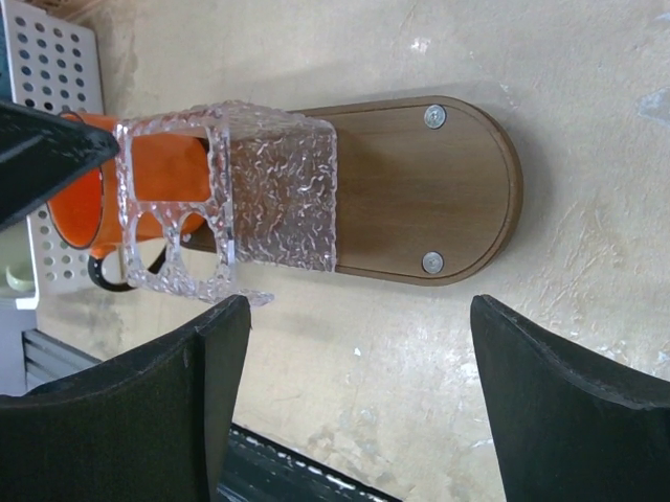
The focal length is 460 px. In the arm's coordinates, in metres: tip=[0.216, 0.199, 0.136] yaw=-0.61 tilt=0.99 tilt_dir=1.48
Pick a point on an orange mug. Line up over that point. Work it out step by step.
Orange mug: pixel (169, 156)
Going straight down, the gripper lands at: (499, 270)
Error right in the image ≈ -0.204 m
Error up in the image ≈ 0.071 m
Image right, in the arm's axes = (cos(yaw), sin(yaw)) = (cos(-0.61), sin(-0.61)) = (0.820, -0.573)
Image up, in the arm's axes = (-sin(yaw), cos(yaw)) = (0.573, 0.820)
Move = error right · image right + error up · image up = -0.204 · (0.820, -0.573) + 0.071 · (0.573, 0.820) = (-0.127, 0.175) m
New position = tip + move = (0.216, 0.199) + (-0.127, 0.175) = (0.089, 0.374) m
Length of the move = √((-0.127)² + 0.175²) = 0.216 m
Already lined up (within 0.02 m)? 0.216 ≥ 0.02, so no
